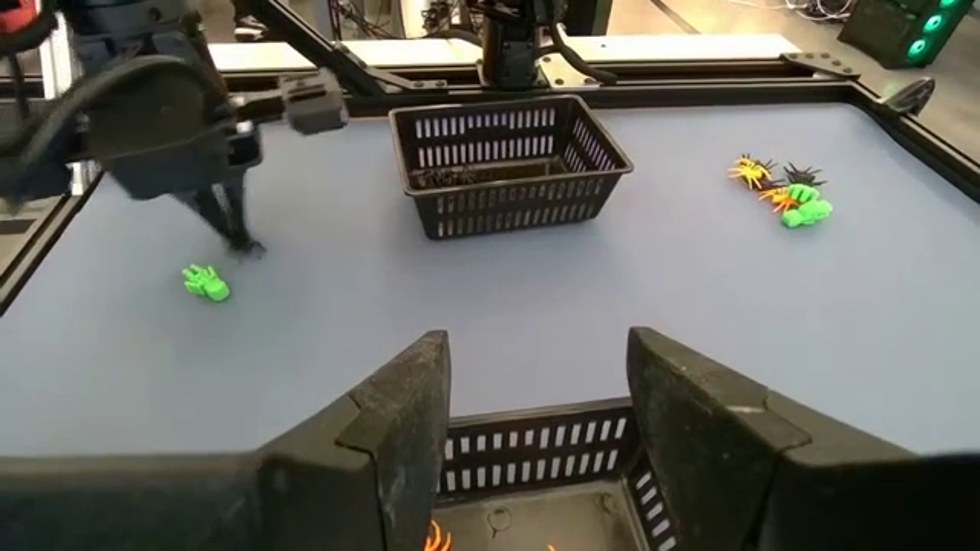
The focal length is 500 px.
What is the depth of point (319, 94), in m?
0.287
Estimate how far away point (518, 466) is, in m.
0.223
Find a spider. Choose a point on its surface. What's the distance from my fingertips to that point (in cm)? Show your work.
Where the fingertips would meet: at (537, 360), depth ≈ 10.9 cm
Spider: at (754, 170), depth ≈ 42.1 cm
Ahead = object depth − fingertip depth = 42.1 − 10.9 = 31.2 cm
Right of the fingertips ≈ 21.4 cm
Down from the fingertips ≈ -10.8 cm
Total distance = √(ahead² + right² + down²) = √(31.2² + 21.4² + (-10.8)²) = 39.3 cm
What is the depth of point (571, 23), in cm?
232.5
